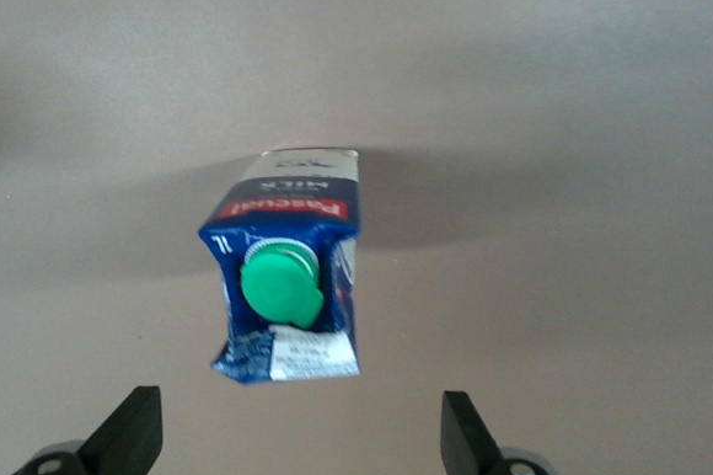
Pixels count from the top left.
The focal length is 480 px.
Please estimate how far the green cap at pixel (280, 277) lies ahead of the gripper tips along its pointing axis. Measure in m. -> approx. 0.030 m
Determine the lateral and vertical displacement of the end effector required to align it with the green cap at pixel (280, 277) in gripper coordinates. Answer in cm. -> 1.0 cm to the left and 4.3 cm up
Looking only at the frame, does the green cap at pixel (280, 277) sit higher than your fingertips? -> yes
